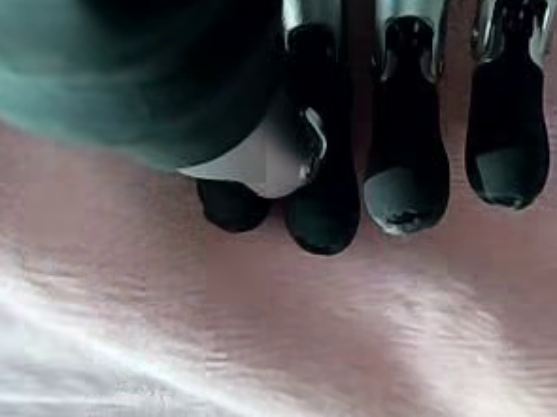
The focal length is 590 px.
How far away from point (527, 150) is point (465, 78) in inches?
0.95

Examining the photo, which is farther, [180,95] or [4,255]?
[4,255]

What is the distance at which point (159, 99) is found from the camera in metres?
0.065

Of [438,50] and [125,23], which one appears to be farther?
[438,50]

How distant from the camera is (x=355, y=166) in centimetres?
11.4

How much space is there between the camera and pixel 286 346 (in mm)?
120

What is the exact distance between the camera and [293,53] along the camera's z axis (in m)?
0.114

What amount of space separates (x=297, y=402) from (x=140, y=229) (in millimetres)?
47

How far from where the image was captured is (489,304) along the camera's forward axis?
123 mm

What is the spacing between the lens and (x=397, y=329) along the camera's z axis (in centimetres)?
12.1

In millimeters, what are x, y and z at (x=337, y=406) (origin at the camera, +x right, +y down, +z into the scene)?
(12, 41, 125)

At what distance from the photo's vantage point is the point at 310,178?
0.109m

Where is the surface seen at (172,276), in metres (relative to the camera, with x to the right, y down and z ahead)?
(-0.019, 0.012, 0.113)

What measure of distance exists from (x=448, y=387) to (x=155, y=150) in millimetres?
86

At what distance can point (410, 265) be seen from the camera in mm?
121

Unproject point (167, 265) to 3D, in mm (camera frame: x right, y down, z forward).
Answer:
(-20, 10, 113)

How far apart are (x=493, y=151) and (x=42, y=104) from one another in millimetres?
73

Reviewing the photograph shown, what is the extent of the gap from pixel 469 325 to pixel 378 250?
0.084 ft

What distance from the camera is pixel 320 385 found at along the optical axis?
0.401 feet

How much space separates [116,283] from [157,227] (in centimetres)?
1.2
